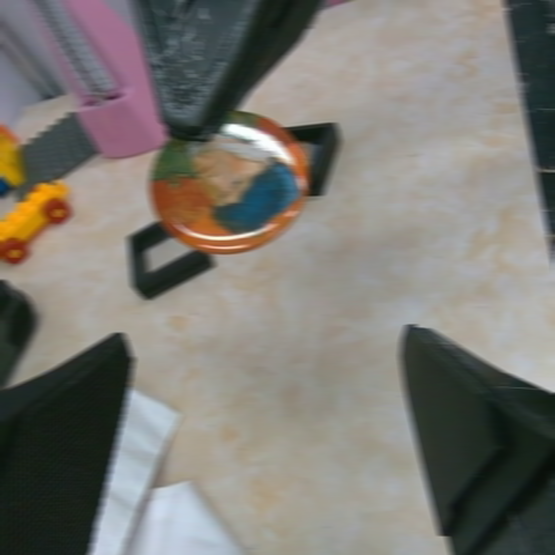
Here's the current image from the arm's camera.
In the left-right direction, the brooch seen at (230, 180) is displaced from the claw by one centimetre left.
